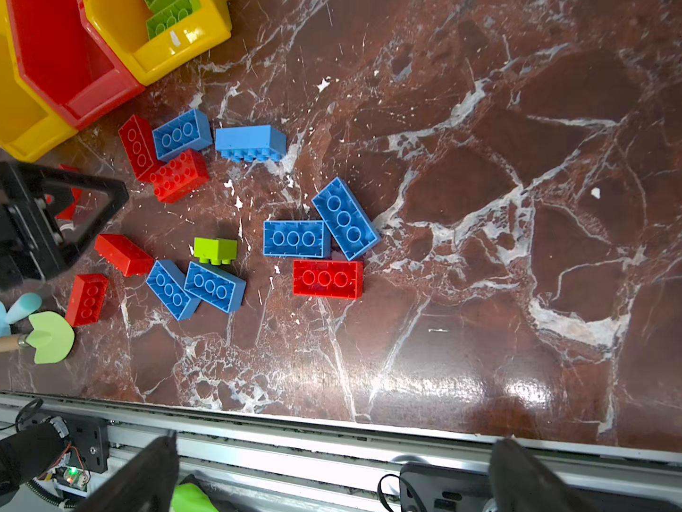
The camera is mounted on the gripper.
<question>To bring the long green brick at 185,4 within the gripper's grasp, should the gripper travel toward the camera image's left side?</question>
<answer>yes</answer>
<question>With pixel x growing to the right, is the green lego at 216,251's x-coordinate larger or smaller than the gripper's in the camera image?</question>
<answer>smaller</answer>
